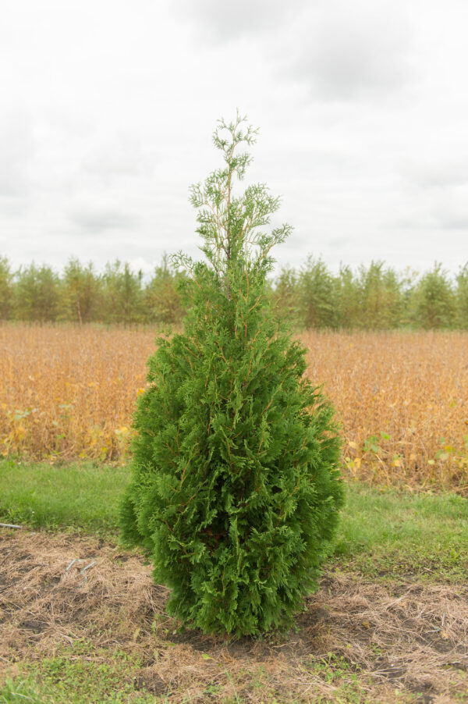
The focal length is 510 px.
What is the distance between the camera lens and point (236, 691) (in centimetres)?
246

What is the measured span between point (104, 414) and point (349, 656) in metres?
5.81

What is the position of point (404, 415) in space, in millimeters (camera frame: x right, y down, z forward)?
(2372, 885, 7102)

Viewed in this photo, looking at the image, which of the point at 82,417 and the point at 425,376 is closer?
the point at 82,417

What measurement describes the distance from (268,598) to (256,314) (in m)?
1.50

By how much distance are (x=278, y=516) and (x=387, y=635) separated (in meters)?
1.12

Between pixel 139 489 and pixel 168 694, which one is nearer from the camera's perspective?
pixel 168 694

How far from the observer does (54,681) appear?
101 inches

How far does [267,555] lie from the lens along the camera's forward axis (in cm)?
260

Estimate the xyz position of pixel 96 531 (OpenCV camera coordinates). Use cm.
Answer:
(-121, 158, 448)

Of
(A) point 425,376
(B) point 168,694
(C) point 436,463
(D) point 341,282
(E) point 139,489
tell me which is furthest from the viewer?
(D) point 341,282

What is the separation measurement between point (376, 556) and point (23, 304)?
112 feet

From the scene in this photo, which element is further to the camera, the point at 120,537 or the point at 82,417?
the point at 82,417

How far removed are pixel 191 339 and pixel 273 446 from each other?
760mm

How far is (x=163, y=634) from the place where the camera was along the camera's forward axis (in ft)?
9.74

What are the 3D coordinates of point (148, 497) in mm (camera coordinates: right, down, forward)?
(-443, 754, 2645)

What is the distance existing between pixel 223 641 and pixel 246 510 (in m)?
0.90

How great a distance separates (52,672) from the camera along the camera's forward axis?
2621mm

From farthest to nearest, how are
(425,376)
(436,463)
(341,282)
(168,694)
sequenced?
(341,282) → (425,376) → (436,463) → (168,694)

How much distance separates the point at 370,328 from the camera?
81.8 feet

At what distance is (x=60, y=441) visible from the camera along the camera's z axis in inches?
289

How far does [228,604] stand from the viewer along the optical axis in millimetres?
2635

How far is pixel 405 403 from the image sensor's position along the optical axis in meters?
6.98
